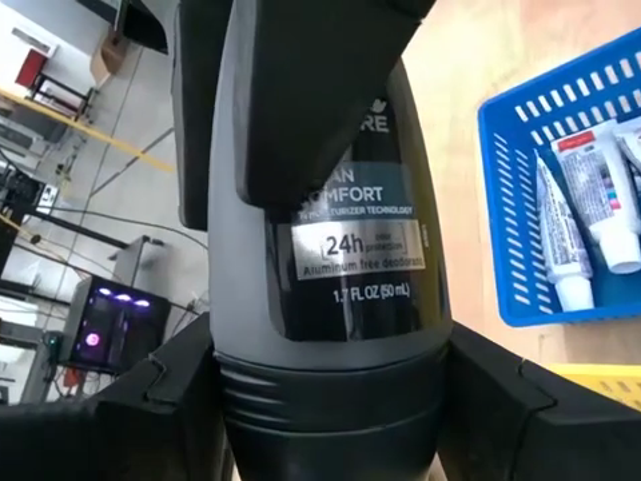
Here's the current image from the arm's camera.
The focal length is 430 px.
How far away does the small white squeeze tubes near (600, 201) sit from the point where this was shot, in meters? About 0.260 meters from the camera.
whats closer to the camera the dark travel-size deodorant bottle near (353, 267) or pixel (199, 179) Should be the dark travel-size deodorant bottle near (353, 267).
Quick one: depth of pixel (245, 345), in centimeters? That's 6.8 centimeters.
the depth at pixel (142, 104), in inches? Looks like 179.6 inches.
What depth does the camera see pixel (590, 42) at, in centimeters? Maybe 32.9 centimeters.
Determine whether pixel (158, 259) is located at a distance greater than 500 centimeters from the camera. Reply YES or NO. NO
